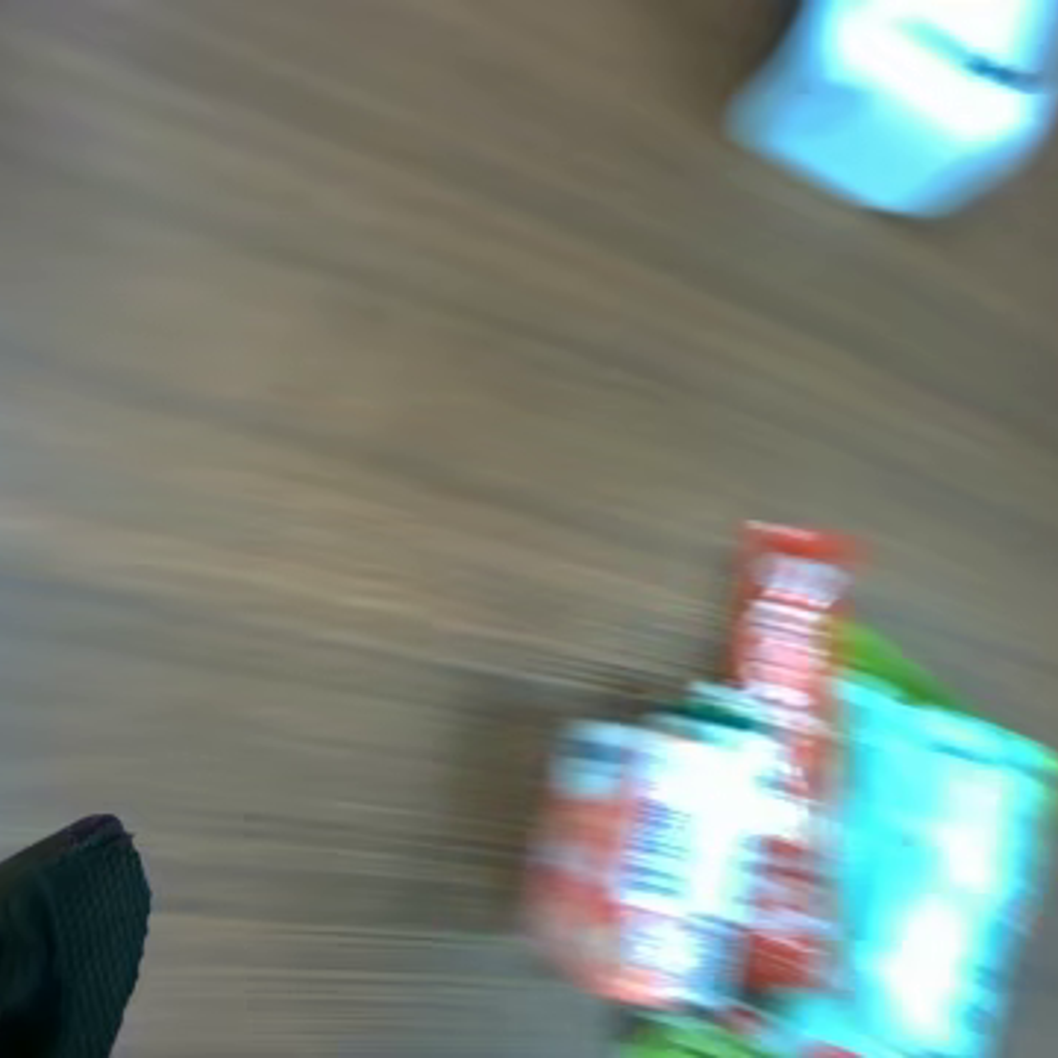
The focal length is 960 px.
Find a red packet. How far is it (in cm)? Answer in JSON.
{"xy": [792, 568], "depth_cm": 35.4}
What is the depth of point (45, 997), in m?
0.08
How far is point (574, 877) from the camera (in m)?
0.28
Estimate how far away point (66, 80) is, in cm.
25.9
